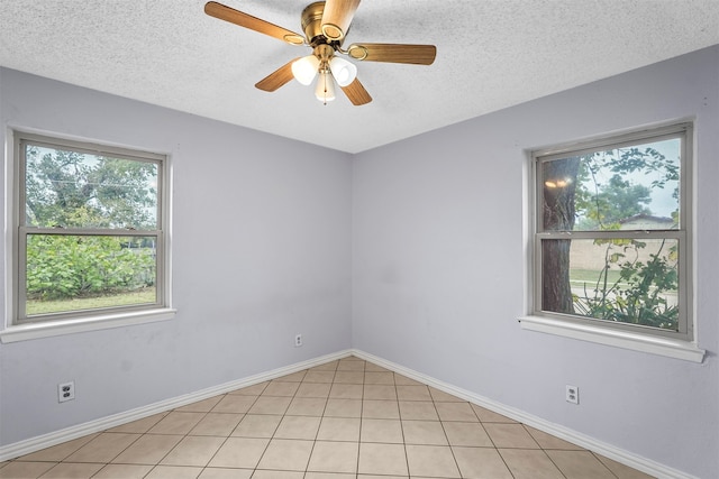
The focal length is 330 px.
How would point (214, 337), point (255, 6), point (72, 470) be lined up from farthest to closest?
point (214, 337), point (72, 470), point (255, 6)

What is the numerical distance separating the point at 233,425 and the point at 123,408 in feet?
2.78

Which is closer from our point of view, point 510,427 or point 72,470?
point 72,470

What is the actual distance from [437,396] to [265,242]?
2.20 metres

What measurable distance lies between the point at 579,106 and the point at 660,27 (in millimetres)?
659

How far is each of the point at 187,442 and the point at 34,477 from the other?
31.3 inches

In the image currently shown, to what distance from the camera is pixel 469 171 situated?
2980mm

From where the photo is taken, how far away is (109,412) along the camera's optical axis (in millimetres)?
2465

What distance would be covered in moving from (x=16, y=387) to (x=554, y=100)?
13.7 ft

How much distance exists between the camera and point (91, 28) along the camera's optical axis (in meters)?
1.74

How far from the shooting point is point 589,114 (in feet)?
7.54

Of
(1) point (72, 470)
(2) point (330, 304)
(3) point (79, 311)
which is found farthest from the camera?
(2) point (330, 304)

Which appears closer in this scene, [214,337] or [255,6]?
[255,6]

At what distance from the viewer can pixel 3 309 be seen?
83.3 inches

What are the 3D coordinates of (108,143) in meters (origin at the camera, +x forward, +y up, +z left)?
(2.52, 0.73, 1.90)

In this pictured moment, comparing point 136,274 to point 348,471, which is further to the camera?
point 136,274

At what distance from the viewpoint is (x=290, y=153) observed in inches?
140

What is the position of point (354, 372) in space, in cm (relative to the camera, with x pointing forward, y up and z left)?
(355, -143, 5)

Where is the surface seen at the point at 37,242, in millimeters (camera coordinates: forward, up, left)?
(2320, -24, 2248)

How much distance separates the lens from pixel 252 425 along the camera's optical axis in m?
2.53

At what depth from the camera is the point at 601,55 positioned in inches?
77.1

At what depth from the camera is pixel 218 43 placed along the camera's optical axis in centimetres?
186

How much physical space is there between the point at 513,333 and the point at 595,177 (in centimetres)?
132
